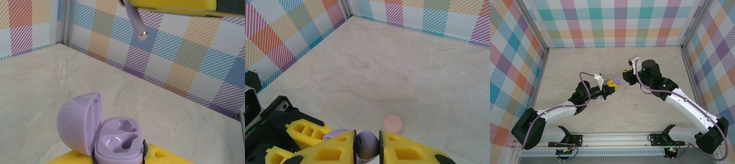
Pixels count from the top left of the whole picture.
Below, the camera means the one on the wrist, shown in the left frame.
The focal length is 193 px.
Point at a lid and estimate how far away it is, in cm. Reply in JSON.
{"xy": [78, 121], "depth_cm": 7.0}
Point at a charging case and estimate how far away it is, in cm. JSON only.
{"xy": [116, 159], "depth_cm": 6.8}
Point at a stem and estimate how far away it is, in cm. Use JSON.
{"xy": [132, 15], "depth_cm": 9.7}
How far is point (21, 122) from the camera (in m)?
0.39
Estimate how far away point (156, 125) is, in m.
0.48
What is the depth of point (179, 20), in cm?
63.1
